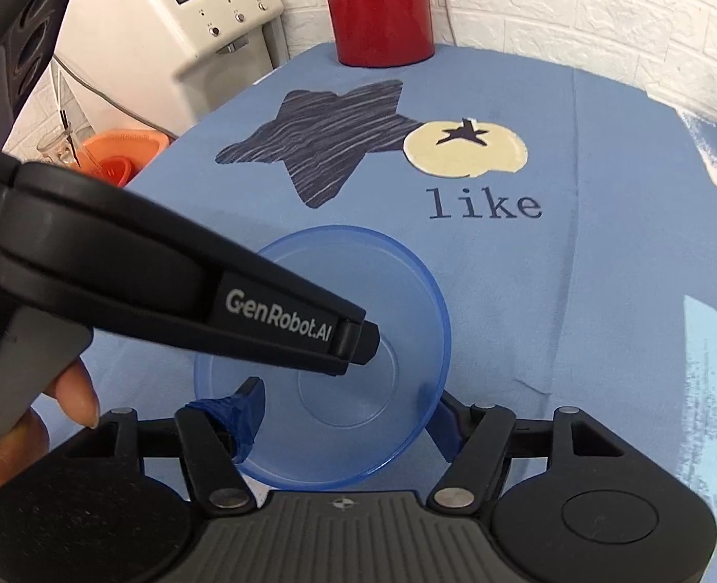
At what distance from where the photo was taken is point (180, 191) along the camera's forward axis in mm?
320

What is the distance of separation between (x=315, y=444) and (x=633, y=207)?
281mm

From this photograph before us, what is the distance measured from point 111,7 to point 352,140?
0.45 m

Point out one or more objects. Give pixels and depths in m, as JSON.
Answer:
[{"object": "translucent blue plastic bowl", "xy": [350, 403], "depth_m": 0.138}, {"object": "glossy red cylindrical container", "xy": [379, 10], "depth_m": 0.380}]

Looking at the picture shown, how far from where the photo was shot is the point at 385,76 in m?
0.41

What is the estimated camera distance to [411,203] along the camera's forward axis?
265 millimetres

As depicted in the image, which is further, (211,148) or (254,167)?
(211,148)

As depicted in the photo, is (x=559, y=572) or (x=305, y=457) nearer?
(x=559, y=572)

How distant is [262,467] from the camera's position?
126 mm

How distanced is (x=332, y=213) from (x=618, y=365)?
211 mm

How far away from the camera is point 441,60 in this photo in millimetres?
432

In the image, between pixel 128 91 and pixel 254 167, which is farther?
pixel 128 91

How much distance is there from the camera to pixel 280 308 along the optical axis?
0.245 feet

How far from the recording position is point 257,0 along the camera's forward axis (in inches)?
18.08

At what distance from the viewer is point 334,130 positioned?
34.1 cm

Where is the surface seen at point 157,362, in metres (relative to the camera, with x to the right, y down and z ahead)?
(-0.125, 0.045, 0.214)

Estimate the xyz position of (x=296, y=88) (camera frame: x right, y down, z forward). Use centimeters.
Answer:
(-7.5, -25.0, 42.2)

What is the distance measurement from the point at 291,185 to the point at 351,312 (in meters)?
0.23
